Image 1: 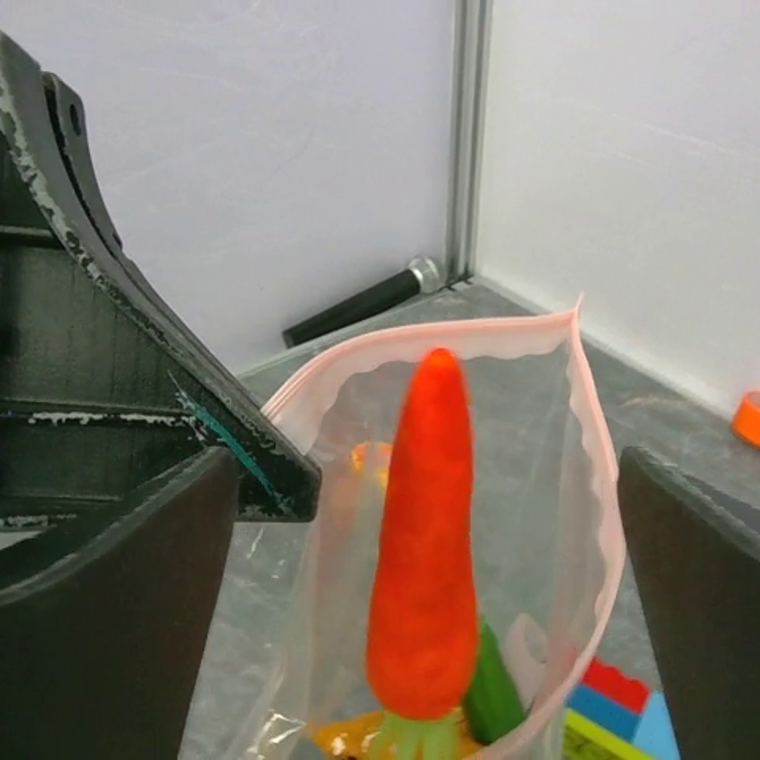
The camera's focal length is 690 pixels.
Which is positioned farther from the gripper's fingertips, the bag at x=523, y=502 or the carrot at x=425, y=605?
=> the bag
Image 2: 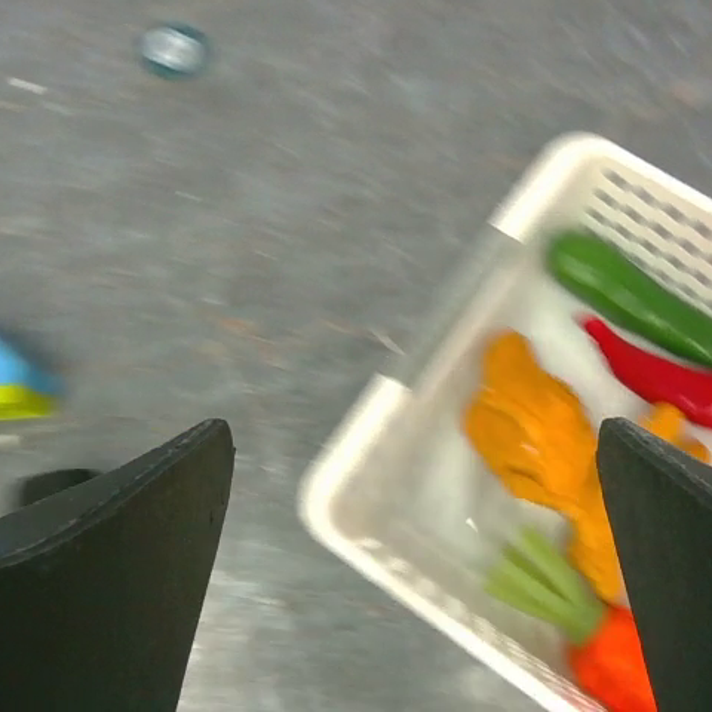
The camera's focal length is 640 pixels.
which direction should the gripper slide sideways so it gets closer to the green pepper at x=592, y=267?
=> right
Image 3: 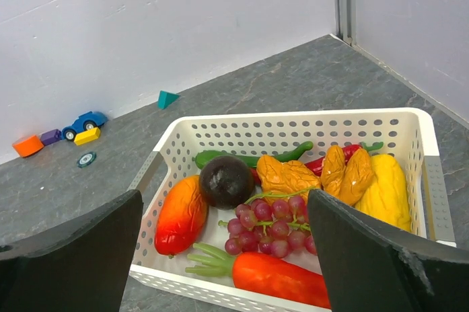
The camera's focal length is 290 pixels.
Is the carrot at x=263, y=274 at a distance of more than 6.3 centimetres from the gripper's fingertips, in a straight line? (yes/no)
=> yes
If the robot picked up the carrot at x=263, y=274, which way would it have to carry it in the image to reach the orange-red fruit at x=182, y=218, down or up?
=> up
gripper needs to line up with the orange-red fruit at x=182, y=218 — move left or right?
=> left
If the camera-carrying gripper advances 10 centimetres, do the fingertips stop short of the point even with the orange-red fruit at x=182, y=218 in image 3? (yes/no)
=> no
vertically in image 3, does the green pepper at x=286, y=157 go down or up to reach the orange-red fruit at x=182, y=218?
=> down
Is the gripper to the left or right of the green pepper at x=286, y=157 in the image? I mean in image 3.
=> left
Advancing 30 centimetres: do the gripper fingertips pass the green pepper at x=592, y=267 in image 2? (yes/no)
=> yes
